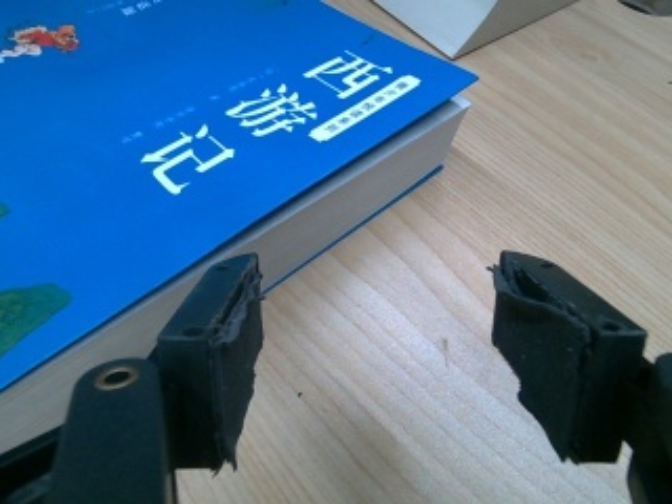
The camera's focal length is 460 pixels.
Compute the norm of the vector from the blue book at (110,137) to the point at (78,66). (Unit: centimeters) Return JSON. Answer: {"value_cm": 4.1}
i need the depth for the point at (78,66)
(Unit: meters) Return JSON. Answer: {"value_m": 0.163}
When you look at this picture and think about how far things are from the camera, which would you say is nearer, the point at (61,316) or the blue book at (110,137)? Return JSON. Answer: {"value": "point at (61,316)"}
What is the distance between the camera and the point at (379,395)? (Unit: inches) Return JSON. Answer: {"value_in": 5.6}
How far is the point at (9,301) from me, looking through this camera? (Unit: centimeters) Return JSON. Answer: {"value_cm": 11.1}
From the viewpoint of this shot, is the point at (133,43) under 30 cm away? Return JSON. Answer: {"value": true}
